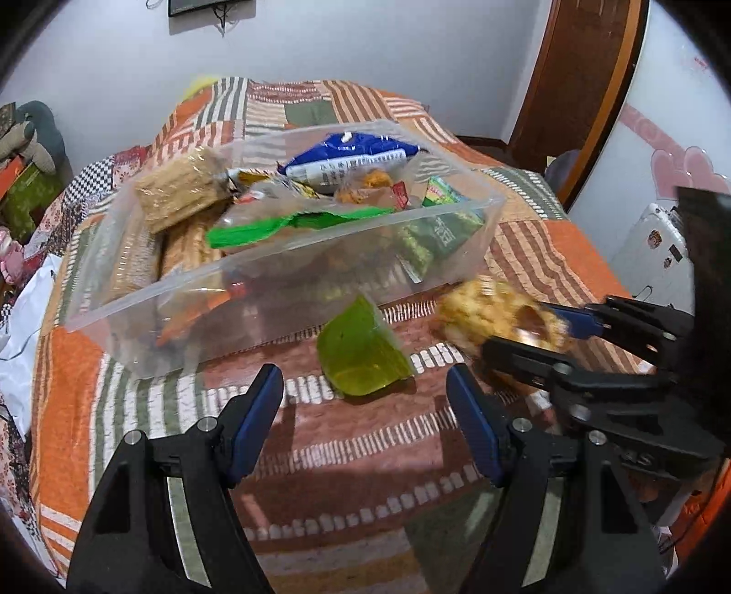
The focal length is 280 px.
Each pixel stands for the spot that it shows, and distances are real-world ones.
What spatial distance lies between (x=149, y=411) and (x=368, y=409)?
132 mm

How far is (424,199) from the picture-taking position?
7.43 inches

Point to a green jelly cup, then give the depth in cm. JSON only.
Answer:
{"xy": [361, 352], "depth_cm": 12.6}

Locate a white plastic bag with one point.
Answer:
(18, 320)

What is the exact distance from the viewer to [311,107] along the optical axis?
1.616ft

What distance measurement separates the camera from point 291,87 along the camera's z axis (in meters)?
0.529

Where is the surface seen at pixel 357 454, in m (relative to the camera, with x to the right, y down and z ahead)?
(-0.004, 0.076, 0.119)

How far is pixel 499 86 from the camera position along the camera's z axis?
1439mm

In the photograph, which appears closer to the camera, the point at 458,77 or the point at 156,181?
the point at 156,181

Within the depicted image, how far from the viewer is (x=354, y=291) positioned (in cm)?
15.4

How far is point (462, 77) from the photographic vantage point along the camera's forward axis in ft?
4.386

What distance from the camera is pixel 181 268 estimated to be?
131mm

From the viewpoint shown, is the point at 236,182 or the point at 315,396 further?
the point at 236,182

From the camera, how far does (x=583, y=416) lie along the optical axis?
70 mm

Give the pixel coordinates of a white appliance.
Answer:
(658, 247)

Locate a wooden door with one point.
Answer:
[585,82]

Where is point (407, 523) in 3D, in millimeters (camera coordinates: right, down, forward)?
(18, 101, 93)

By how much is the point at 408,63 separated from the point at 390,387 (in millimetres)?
1734

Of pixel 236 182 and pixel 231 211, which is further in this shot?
pixel 236 182

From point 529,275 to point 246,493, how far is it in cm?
25.3

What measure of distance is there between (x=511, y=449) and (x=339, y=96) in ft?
2.283

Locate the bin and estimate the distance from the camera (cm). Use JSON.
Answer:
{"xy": [320, 249], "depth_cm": 11.7}
